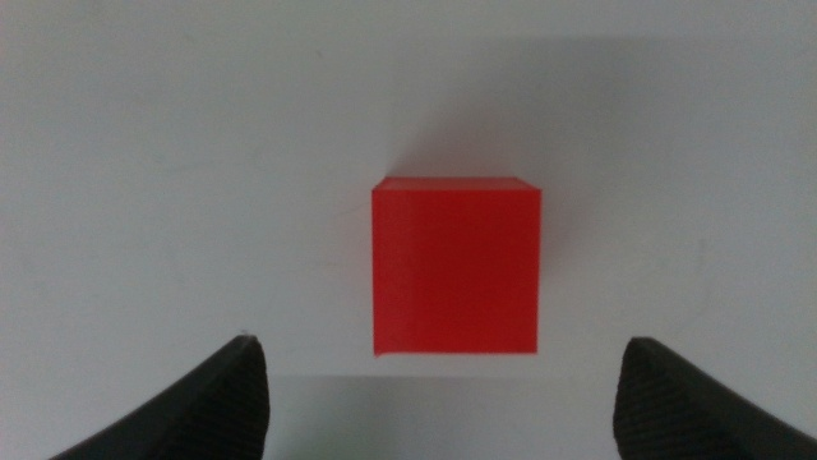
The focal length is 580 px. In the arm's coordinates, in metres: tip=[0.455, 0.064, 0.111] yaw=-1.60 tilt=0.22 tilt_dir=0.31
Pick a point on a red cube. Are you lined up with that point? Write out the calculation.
Red cube: at (455, 224)
Going straight down, the gripper lands at: (444, 308)
Gap right in the image ≈ 0.003 m
Gap up in the image ≈ 0.025 m
Image right, in the arm's axes = (cos(yaw), sin(yaw)) = (cos(-1.60), sin(-1.60)) = (-0.029, -1.000)
Image up, in the arm's axes = (-sin(yaw), cos(yaw)) = (1.000, -0.029)
Move = gap right × image right + gap up × image up = 0.003 × (-0.029, -1.000) + 0.025 × (1.000, -0.029) = (0.025, -0.004) m
Target = tip + move = (0.455, 0.064) + (0.025, -0.004) = (0.480, 0.060) m
Length of the move = √(0.025² + (-0.004)²) = 0.025 m
Lined up (within 0.02 m)? 0.025 ≥ 0.02, so no
